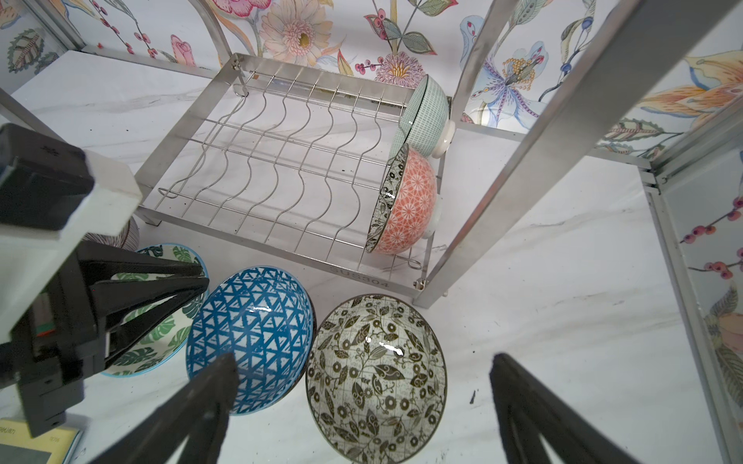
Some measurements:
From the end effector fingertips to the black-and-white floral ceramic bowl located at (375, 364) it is 188 millimetres.
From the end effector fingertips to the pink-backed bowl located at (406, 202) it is 152 millimetres.
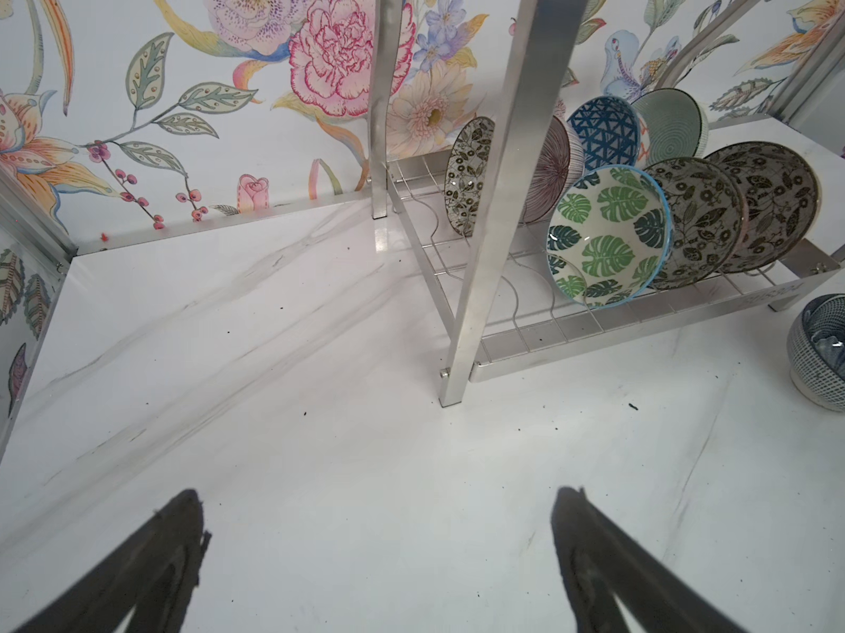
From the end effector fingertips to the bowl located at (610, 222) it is 388 millimetres.
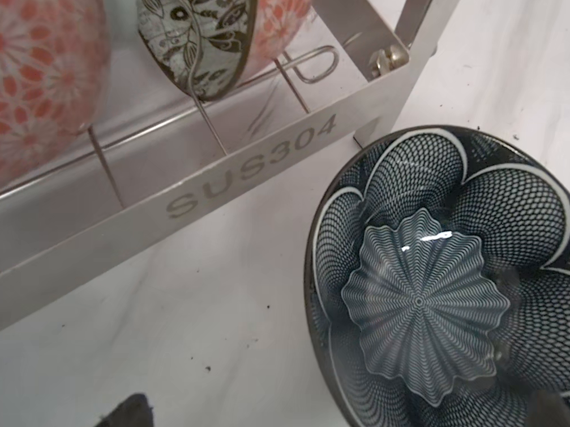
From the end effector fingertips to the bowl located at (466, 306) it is 94 millimetres.
